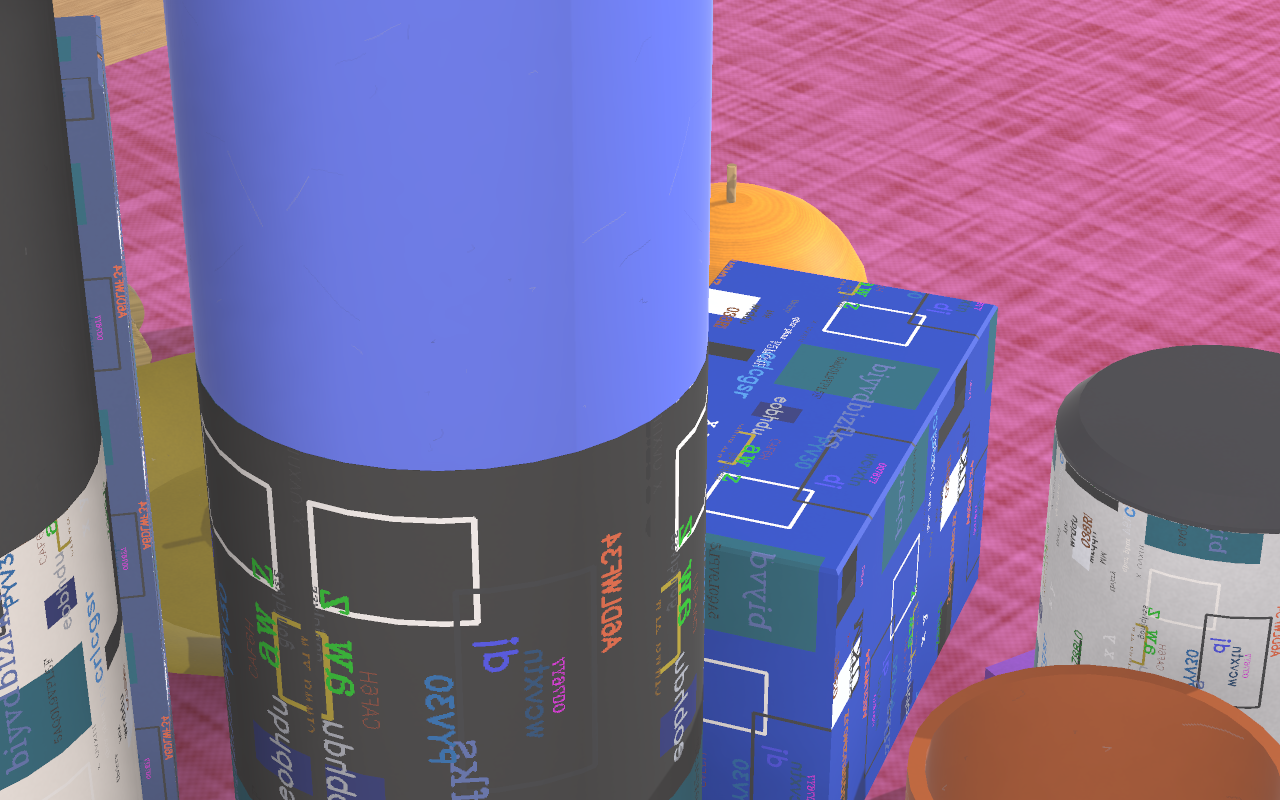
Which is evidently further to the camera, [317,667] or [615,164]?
[317,667]

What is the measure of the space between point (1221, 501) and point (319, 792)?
0.17m

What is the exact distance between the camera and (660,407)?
0.45 m

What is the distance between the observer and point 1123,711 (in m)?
0.49

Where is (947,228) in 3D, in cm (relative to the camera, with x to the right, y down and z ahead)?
(9.8, -5.4, 86.0)

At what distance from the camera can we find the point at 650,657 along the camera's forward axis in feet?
1.53

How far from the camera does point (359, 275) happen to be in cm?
41.4

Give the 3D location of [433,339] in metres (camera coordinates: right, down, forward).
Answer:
(-0.032, -0.009, 0.418)

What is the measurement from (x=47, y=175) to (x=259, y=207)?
0.03 meters

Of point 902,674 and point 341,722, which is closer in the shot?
point 341,722

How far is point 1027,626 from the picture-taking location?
666mm

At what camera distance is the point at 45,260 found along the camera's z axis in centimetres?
40.1

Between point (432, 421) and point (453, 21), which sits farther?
point (432, 421)

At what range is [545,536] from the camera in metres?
0.44

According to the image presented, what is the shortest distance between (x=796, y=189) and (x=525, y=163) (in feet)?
1.59

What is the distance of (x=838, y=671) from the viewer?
558mm

